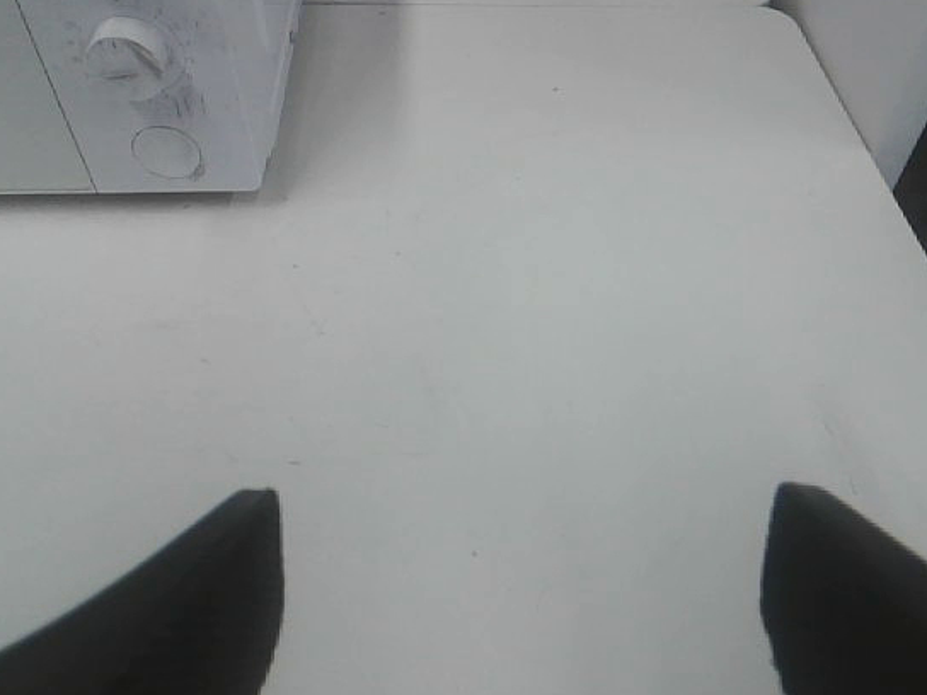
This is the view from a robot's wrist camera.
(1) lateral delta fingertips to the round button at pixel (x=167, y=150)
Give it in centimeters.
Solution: left 19.0
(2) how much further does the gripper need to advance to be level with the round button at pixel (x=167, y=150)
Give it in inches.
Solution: 15.0
